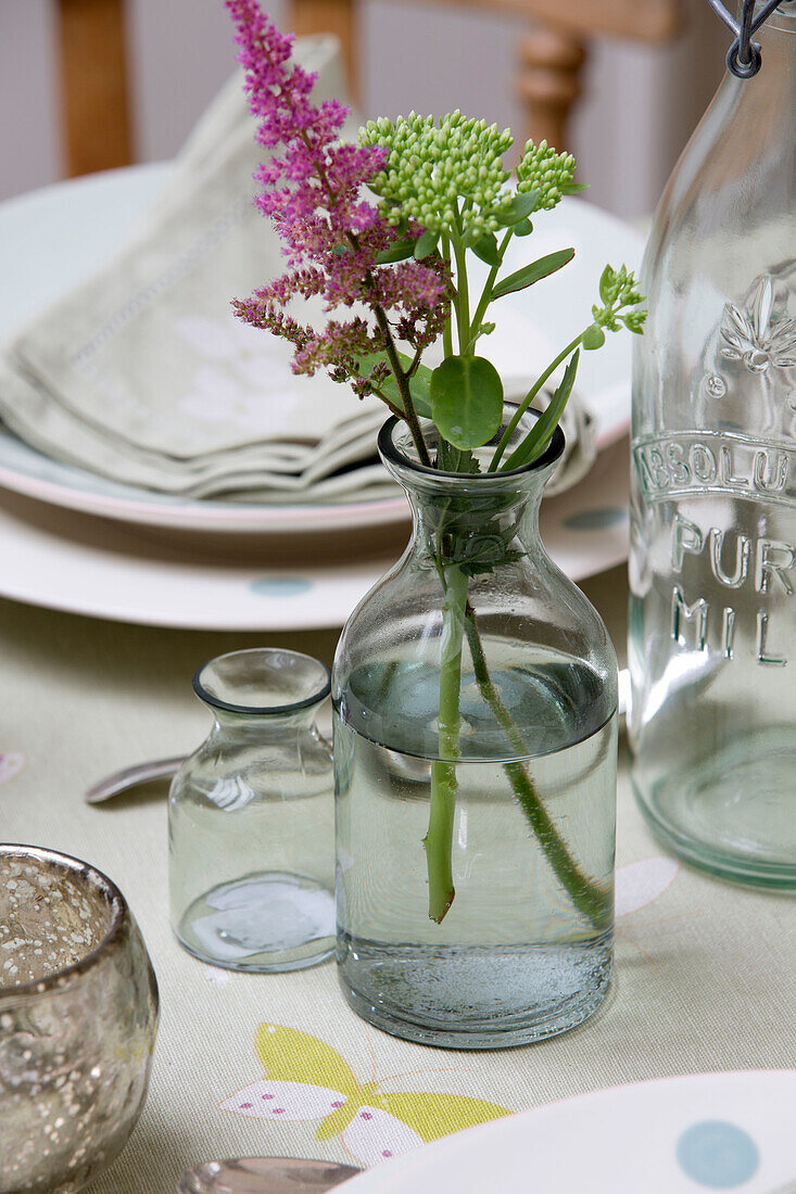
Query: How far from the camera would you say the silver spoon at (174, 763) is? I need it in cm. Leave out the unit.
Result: 65.4
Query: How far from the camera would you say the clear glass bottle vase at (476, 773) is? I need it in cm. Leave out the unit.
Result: 53.0
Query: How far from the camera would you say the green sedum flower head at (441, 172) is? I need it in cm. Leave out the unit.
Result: 47.0
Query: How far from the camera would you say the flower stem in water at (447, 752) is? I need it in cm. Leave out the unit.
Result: 52.9
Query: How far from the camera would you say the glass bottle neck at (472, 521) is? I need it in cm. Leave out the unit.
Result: 52.0
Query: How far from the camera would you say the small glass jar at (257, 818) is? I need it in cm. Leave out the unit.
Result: 58.5
